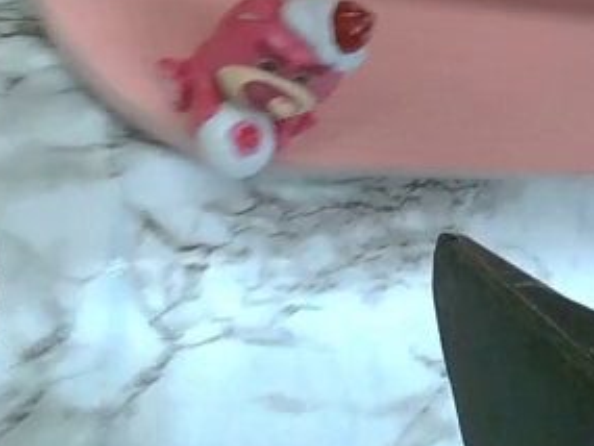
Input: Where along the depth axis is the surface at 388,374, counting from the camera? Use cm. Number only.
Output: 29.9
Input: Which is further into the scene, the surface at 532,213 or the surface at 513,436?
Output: surface at 532,213
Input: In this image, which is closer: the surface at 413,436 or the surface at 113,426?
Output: surface at 113,426
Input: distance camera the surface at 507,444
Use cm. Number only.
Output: 11.5
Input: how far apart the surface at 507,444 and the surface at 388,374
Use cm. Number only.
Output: 18.6
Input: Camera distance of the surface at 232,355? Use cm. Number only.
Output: 27.6
